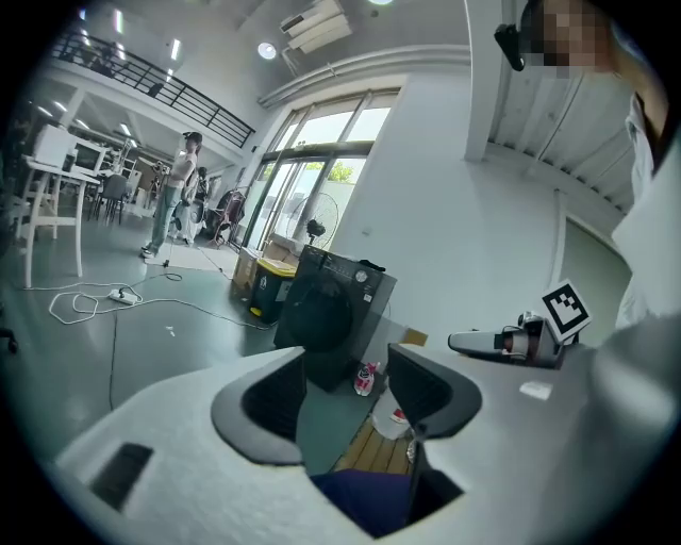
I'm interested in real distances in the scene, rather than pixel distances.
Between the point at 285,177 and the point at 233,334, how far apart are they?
3.237 metres

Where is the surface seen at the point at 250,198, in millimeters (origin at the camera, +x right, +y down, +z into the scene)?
(-2481, -1893, 3660)

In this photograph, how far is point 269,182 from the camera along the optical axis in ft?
10.762

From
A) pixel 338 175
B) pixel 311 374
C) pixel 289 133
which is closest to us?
pixel 311 374

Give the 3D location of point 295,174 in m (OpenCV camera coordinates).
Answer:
(-1.029, -2.003, 2.959)

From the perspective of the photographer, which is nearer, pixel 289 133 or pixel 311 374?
pixel 311 374

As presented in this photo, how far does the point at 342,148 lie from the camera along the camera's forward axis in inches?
94.44

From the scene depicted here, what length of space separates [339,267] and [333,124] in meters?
3.596

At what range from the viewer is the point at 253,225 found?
3361 millimetres

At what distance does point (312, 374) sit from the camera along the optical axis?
962 millimetres

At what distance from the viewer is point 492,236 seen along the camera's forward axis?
117.3 centimetres

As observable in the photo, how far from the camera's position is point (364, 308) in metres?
0.864

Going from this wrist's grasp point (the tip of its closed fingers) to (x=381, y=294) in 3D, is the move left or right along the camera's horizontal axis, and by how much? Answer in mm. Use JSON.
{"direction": "right", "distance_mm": 217}

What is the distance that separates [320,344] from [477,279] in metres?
1.428

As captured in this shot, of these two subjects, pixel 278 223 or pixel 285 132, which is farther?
pixel 285 132

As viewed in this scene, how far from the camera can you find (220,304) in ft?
4.304

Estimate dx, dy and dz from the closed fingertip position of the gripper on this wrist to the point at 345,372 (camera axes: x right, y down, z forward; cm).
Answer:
(-0.5, 62.2, 84.7)

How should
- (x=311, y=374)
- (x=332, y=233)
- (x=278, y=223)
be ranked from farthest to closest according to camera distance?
1. (x=278, y=223)
2. (x=332, y=233)
3. (x=311, y=374)

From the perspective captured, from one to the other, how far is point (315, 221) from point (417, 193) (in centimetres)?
116.9

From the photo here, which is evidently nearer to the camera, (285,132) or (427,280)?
(427,280)

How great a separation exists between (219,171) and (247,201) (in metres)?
2.367

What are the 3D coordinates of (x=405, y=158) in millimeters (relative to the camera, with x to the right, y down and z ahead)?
(739, -1362, 1641)

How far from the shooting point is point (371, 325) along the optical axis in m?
1.078

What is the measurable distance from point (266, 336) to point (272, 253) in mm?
1238

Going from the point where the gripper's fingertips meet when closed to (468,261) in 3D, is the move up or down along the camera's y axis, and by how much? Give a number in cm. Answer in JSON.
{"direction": "up", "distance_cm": 13.6}

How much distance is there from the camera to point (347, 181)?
239.1 cm

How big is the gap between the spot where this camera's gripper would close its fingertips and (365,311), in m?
0.776
